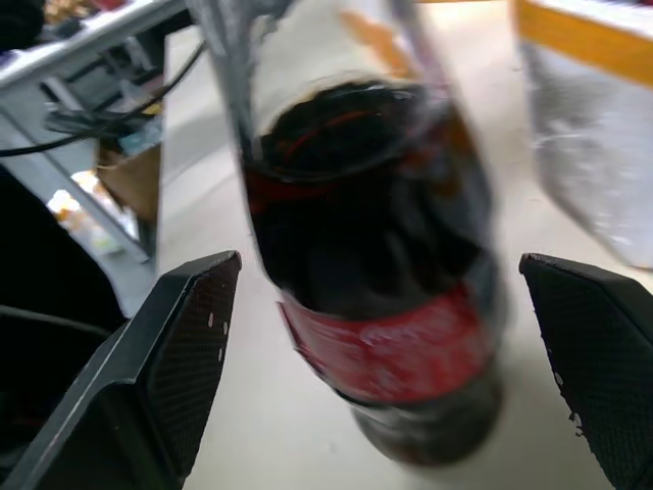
How far back from the lens is the spot at <150, 344>?
about 6.1 centimetres

Could you work out the distance between the spot at <447, 298> and the spot at <398, 370>?
about 1.9 centimetres

Find the depth of the spot at <447, 298>.
about 7.8 centimetres

Does the spot at <398, 370> lie beyond 4 centimetres of the camera? Yes or no?
yes

between the spot at <342, 384> and the spot at <142, 340> which is further from camera
the spot at <342, 384>

Tell me the distance from the viewpoint to the spot at <130, 346>.
about 6.1 centimetres

i need the depth for the spot at <162, 444>
about 6.2 centimetres

